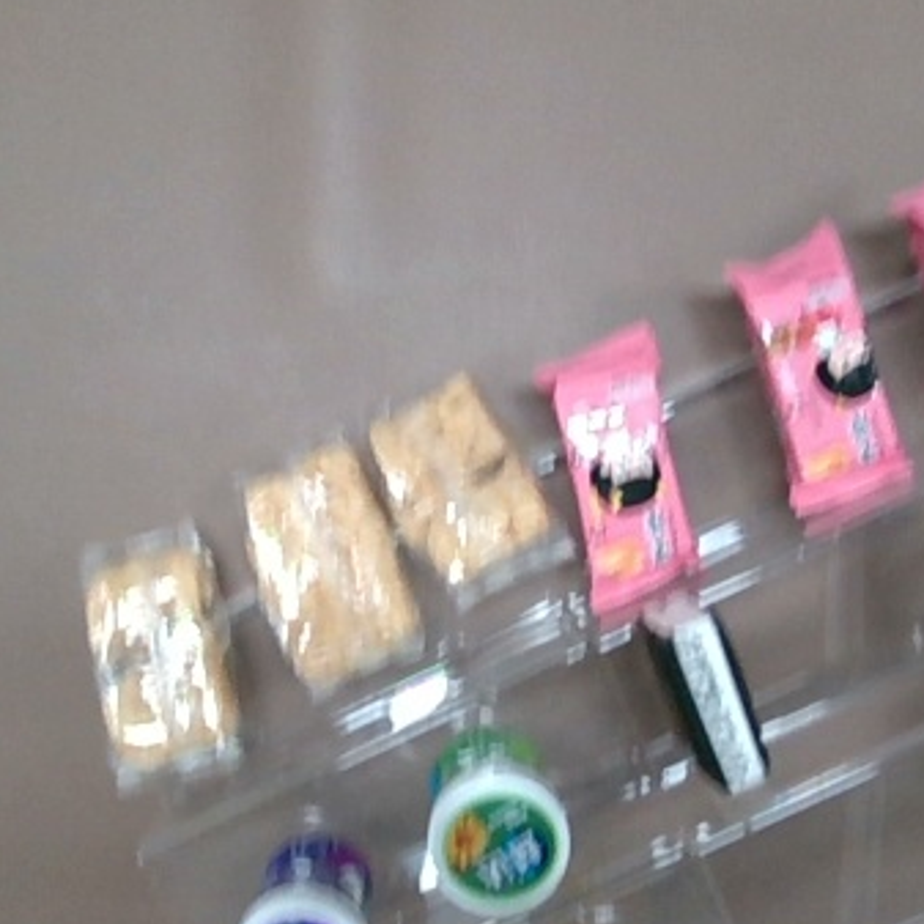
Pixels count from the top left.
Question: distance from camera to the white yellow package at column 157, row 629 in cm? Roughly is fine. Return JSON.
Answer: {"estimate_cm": 51}

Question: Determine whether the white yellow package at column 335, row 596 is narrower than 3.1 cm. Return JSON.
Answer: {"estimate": false}

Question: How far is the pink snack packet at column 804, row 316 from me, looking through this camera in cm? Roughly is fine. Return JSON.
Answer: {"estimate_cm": 49}

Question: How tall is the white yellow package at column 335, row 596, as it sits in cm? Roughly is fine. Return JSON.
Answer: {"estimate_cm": 6}

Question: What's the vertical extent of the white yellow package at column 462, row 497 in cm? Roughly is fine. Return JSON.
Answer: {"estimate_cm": 6}

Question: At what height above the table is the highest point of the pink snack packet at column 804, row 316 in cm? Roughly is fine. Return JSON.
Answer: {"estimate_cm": 7}

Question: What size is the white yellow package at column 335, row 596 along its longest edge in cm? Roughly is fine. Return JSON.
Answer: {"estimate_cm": 11}

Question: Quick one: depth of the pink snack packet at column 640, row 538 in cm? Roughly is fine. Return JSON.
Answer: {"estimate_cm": 50}

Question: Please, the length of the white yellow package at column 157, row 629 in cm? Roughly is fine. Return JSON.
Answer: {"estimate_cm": 12}

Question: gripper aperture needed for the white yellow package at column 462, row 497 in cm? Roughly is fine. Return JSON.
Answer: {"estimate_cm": 7}

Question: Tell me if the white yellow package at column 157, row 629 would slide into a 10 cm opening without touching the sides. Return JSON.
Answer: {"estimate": true}

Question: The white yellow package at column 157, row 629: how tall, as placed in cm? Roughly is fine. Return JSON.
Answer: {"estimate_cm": 5}

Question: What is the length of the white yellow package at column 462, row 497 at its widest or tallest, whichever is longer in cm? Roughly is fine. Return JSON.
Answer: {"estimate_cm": 10}

